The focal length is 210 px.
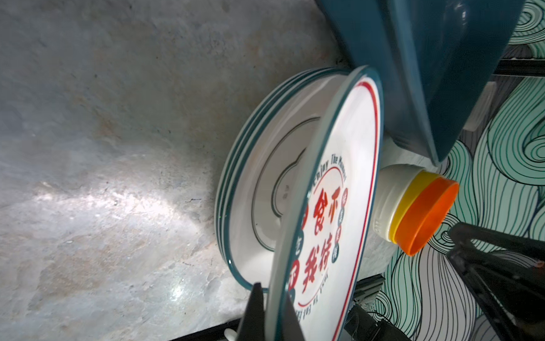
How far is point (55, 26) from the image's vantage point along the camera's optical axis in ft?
0.281

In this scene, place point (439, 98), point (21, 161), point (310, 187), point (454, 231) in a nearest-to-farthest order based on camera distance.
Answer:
point (310, 187) < point (21, 161) < point (454, 231) < point (439, 98)

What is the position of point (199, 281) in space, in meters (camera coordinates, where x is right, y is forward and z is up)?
(-0.066, 0.187, -0.093)

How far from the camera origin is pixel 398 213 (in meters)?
0.279

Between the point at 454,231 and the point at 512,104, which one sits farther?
the point at 512,104

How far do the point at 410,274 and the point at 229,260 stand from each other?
2.607 feet

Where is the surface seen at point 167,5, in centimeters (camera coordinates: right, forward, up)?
(-5.4, 10.7, 8.0)

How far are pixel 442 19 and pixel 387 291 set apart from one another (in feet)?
2.471

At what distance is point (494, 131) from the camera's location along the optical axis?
666mm

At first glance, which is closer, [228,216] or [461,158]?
[228,216]

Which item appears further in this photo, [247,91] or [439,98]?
[439,98]

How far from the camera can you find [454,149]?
720 mm

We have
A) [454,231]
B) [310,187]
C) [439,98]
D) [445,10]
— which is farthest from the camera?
[439,98]

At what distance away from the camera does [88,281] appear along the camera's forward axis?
127mm

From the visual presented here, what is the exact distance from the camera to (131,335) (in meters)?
0.160

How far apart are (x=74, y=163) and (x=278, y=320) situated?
0.120 m

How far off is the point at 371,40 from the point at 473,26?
327 millimetres

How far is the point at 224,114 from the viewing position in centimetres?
14.8

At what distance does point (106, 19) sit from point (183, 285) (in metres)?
0.177

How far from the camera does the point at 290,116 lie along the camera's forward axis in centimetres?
14.0

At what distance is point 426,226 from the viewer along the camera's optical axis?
32.7cm

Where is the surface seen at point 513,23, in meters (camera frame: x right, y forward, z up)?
(0.342, 0.312, 0.196)

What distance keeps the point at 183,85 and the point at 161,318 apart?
0.176 m
